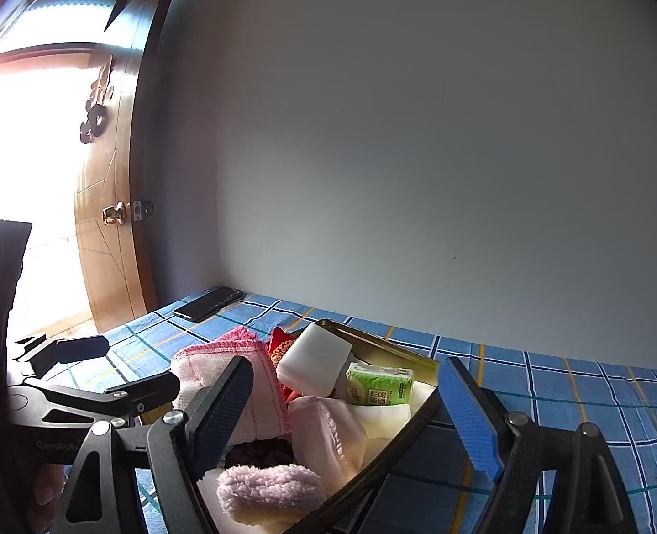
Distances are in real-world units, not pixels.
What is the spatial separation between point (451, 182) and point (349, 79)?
24.9 centimetres

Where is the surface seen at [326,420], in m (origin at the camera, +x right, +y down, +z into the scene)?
(-0.003, 0.126, 0.208)

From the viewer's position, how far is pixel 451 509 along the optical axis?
0.481ft

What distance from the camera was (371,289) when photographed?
0.479 meters

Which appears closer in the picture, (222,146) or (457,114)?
(457,114)

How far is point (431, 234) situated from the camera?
0.410m

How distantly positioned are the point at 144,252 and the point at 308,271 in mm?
490

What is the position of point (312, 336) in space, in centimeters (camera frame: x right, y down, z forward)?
(-1.8, 7.7, 30.4)

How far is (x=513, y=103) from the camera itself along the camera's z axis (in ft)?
0.965

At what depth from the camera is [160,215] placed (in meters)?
0.758

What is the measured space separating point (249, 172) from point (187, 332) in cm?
34.1

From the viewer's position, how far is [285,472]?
13.1 centimetres

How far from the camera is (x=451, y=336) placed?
1.392ft

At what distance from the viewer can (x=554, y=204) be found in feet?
0.992

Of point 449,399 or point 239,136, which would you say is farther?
point 239,136

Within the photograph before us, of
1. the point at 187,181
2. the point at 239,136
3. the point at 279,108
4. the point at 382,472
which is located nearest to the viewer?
the point at 382,472

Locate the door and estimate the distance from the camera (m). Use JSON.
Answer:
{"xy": [108, 253], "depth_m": 0.725}

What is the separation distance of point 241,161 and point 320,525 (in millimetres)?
613
